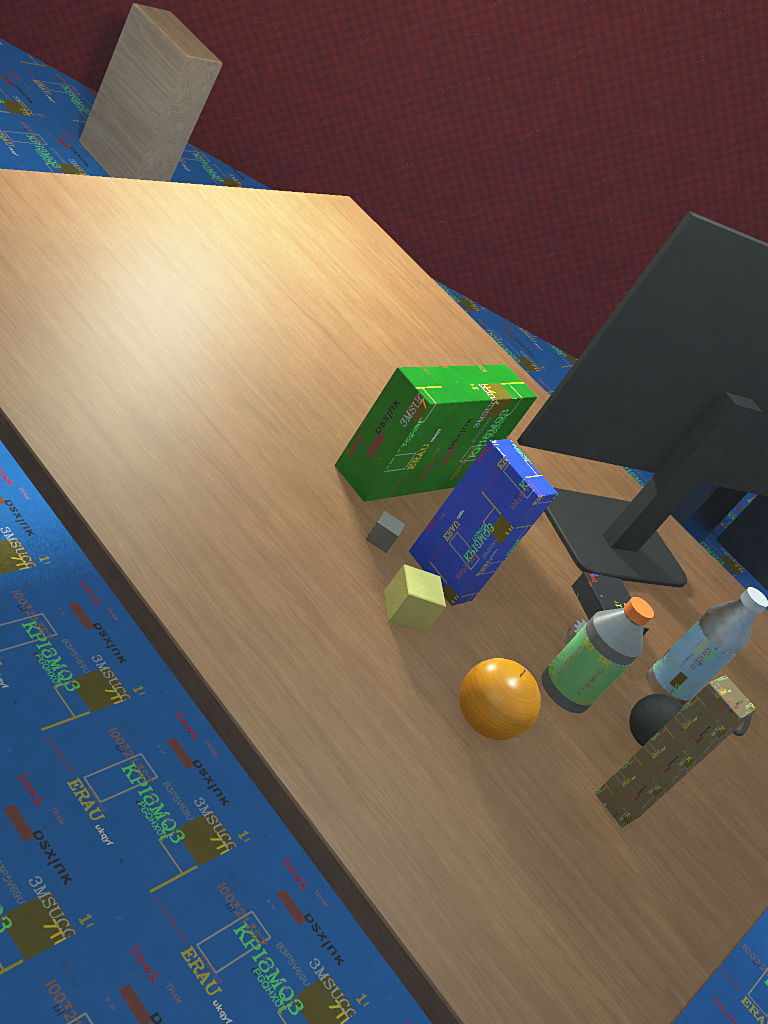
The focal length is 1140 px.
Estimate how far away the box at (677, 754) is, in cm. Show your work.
True span: about 4.7 cm
Opposite edges: (658, 733), (691, 769)
Span in the image = sqrt((691 - 658)^2 + (769 - 733)^2) = 49 px
Depth = focal length * true span / span in the image = 1140 * 4.7 / 49 = 109.3 cm
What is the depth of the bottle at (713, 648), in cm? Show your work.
True span: about 5.7 cm
Opposite edges: (691, 627), (727, 662)
Span in the image = sqrt((727 - 691)^2 + (662 - 627)^2) = 50 px
Depth = focal length * true span / span in the image = 1140 * 5.7 / 50 = 130.0 cm
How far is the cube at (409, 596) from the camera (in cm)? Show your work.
True span: about 7.2 cm
Opposite edges: (385, 589), (444, 608)
Span in the image = sqrt((444 - 385)^2 + (608 - 589)^2) = 62 px
Depth = focal length * true span / span in the image = 1140 * 7.2 / 62 = 132.4 cm
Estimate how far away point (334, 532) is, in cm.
130.8
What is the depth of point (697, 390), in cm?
144.4
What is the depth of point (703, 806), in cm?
128.4
